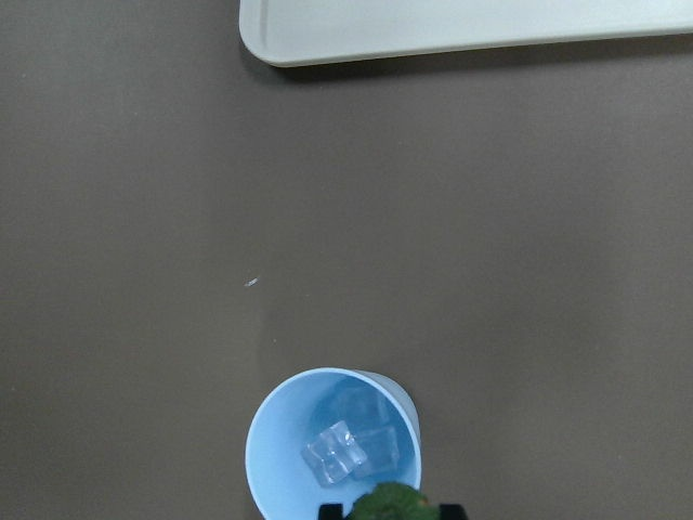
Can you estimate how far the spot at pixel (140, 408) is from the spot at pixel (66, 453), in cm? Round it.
Approx. 6 cm.
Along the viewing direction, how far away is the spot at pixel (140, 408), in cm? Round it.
Approx. 33 cm.
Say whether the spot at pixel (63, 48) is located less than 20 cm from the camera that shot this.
No.
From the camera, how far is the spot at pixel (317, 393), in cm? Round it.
Approx. 27 cm.
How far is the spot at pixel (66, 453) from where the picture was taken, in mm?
Approx. 339 mm.
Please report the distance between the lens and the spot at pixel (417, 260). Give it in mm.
Approx. 296 mm.
